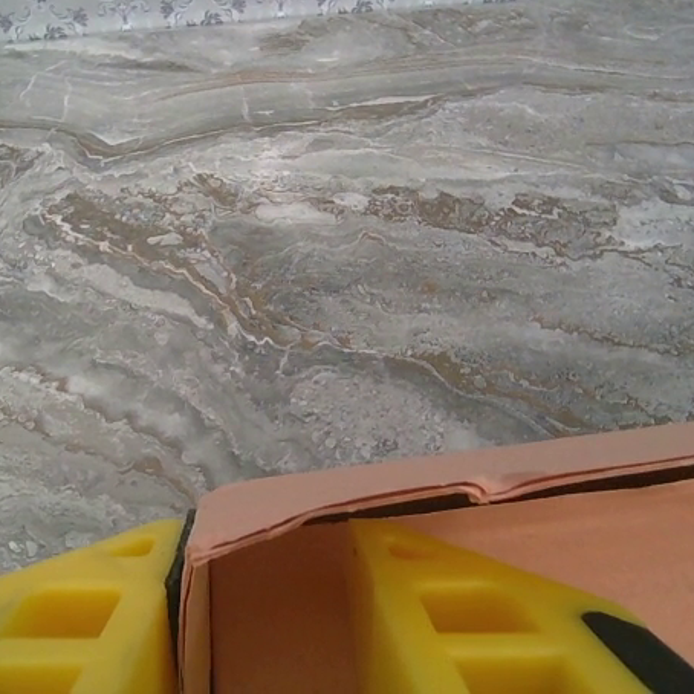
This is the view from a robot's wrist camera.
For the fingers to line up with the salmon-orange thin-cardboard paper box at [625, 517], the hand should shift 6 cm to the right.
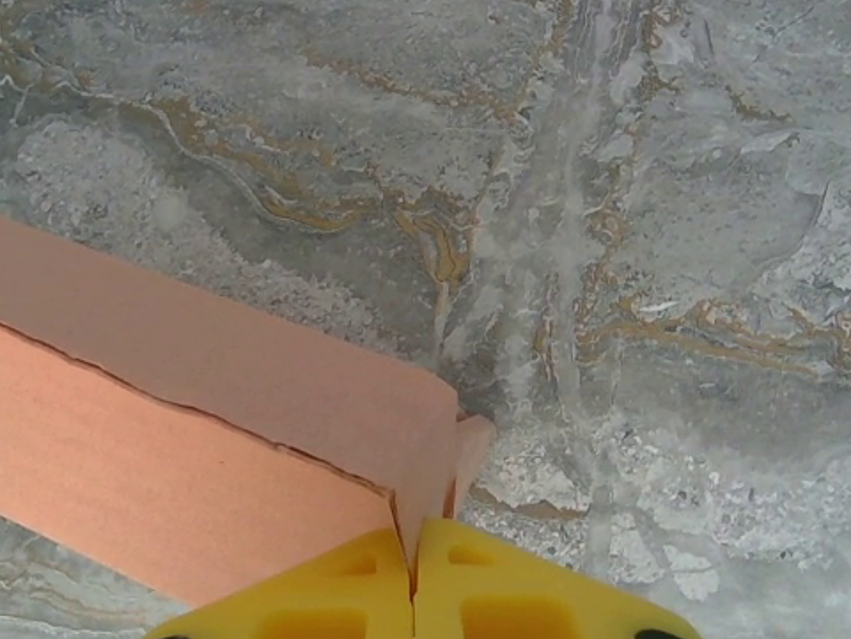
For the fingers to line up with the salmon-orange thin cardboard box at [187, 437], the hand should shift 3 cm to the left.
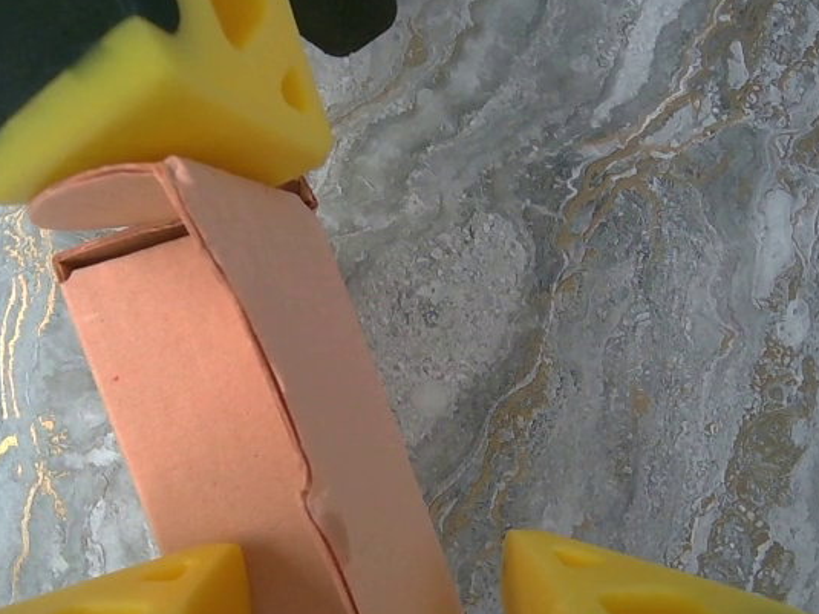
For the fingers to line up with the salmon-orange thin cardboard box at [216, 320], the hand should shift 2 cm to the left.
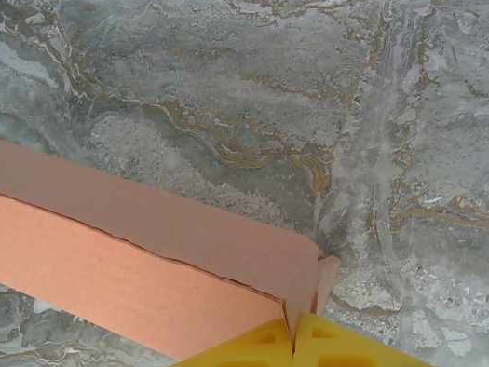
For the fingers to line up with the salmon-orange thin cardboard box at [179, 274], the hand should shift 3 cm to the left.
